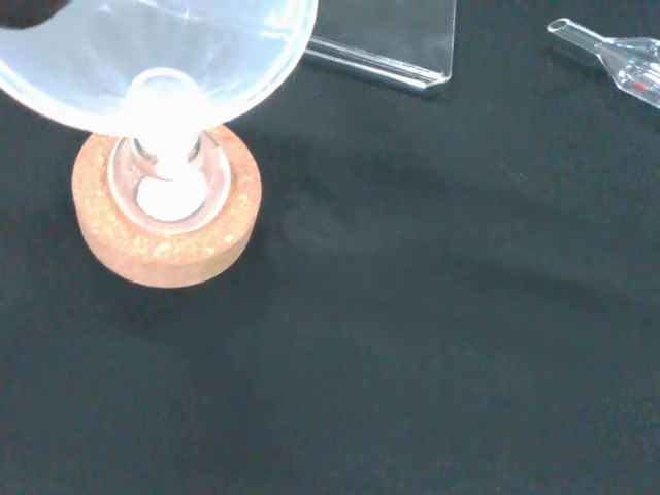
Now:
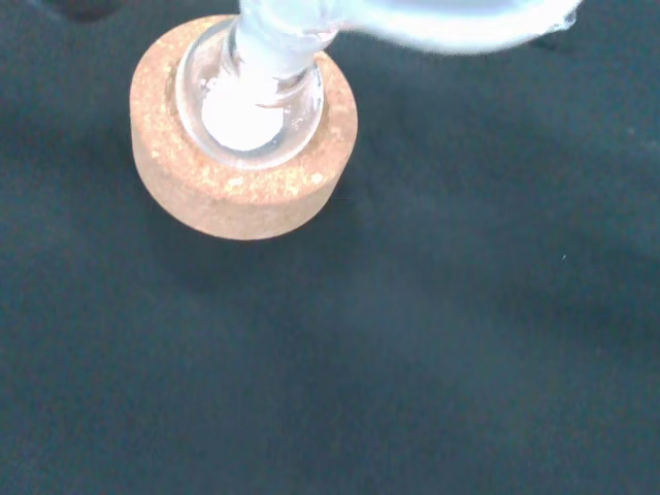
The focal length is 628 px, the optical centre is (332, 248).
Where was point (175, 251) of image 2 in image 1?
[120, 302]
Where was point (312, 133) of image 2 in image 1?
[224, 201]
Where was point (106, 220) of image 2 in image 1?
[61, 281]
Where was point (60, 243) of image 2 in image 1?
[25, 304]
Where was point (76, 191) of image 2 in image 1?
[35, 259]
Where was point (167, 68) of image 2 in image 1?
[101, 158]
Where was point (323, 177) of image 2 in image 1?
[233, 237]
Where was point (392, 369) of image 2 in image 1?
[301, 383]
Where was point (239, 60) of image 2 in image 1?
[155, 159]
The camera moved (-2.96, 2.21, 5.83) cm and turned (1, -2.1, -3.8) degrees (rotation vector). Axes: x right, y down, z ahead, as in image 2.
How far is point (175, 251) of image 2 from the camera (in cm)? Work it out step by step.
Match in image 1: (120, 302)
Lens distortion: small
Corrected for the turn = (120, 302) rotated by (-1, 2.1, 3.8) degrees = (142, 299)
Disparity in y = 299 - 251 = 48 px
Pixels from centre = 299 - 248 = 51 px
Depth = (focal length * move down - pixels from centre * move ahead) / disparity = (628 * 2.21 - 51 * 5.83) / 48 = (1387.88 - 297.33) / 48 = 1090.55 / 48 = 22.7 cm
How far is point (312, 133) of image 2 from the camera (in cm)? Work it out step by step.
Match in image 1: (224, 201)
Lens distortion: small
Corrected for the turn = (224, 201) rotated by (-1, 2.1, 3.8) degrees = (251, 206)
Disparity in y = 206 - 133 = 73 px
Pixels from centre = 206 - 248 = -42 px
Depth = (focal length * move down - pixels from centre * move ahead) / disparity = (628 * 2.21 - (-42) * 5.83) / 73 = (1387.88 - (-244.86)) / 73 = 1632.74 / 73 = 22.4 cm
